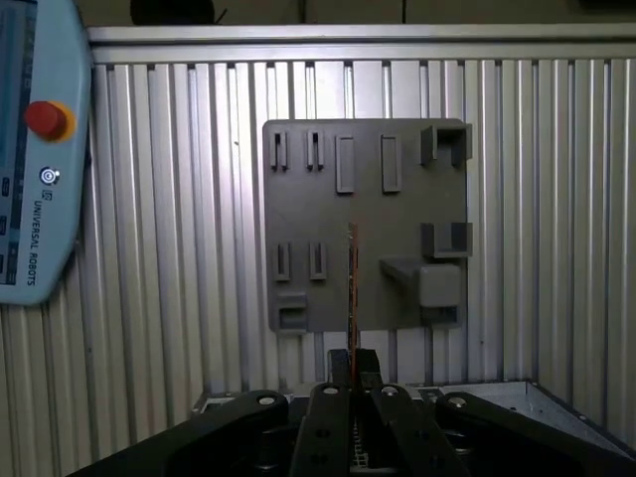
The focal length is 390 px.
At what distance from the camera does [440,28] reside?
0.401 m

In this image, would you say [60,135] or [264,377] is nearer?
[60,135]

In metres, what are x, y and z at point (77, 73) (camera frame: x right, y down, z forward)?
(-0.220, -0.155, 0.354)

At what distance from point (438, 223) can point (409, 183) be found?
51 millimetres

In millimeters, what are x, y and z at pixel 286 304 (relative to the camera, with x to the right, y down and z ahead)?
(-30, 58, 373)

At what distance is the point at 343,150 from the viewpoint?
391 mm

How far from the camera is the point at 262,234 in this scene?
0.404 meters

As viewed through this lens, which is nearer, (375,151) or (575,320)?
(375,151)

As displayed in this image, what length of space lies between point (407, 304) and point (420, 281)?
146 millimetres

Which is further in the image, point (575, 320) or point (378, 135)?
point (575, 320)

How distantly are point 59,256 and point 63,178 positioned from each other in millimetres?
73

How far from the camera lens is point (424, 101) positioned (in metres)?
0.407

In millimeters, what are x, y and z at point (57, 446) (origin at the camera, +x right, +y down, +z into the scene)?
(-274, 213, 406)

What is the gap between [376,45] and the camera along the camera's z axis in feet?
1.326

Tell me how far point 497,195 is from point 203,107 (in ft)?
1.044

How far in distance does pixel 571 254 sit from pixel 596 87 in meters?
0.180

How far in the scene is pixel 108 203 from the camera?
1.288 ft

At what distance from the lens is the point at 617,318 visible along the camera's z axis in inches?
16.88

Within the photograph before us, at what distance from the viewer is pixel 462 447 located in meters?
0.110

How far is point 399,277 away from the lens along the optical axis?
328mm

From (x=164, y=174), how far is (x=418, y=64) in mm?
284
